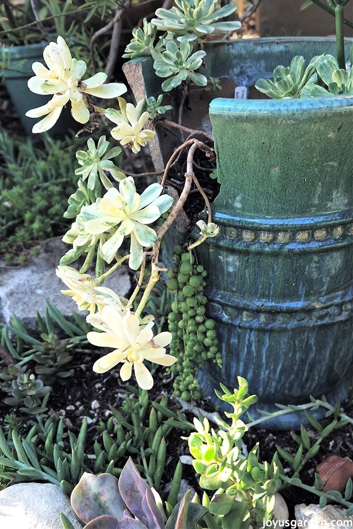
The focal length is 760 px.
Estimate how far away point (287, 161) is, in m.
0.776
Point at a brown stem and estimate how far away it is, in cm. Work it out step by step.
Position in the image: (171, 218)
Edge pixels: (138, 314), (197, 140)
Apparent size = √((197 − 138)² + (314 − 140)²) = 184 px
True size ≈ 19.3 cm
Depth = focal length × true size ÷ apparent size = 760 × 19.3 ÷ 184 = 79.7 cm
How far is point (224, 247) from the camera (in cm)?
84.1
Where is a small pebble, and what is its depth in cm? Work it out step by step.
Position in the image: (335, 473)
Edge pixels: (323, 491), (344, 458)
Apparent size = √((344 − 323)² + (491 − 458)²) = 39 px
True size ≈ 4.6 cm
Depth = focal length × true size ÷ apparent size = 760 × 4.6 ÷ 39 = 89.6 cm
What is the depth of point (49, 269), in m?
1.280
